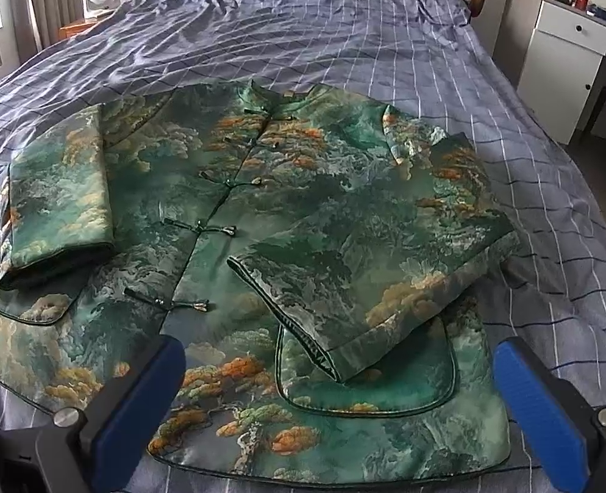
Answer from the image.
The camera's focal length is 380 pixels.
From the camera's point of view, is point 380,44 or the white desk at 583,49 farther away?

the white desk at 583,49

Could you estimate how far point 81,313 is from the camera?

29.6 centimetres

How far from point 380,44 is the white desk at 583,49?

115.5 centimetres

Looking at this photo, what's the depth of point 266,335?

29.7 centimetres

